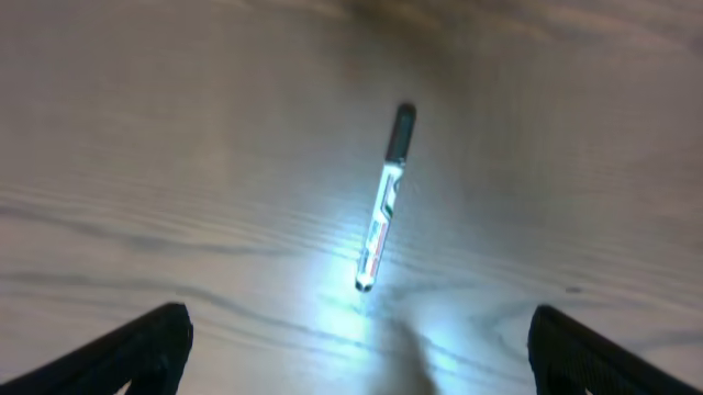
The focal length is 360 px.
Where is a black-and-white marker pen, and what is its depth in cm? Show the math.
Pixel: (383, 203)
Endpoints: (361, 291), (410, 103)
Size in the image = sqrt((410 - 361)^2 + (291 - 103)^2) = 194 px
Real size ≈ 14.4 cm
Distance from the camera = focal length * real size / size in the image = 360 * 14.4 / 194 = 26.7 cm
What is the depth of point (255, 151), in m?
0.27
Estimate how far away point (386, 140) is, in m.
0.26
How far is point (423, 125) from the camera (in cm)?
25.5
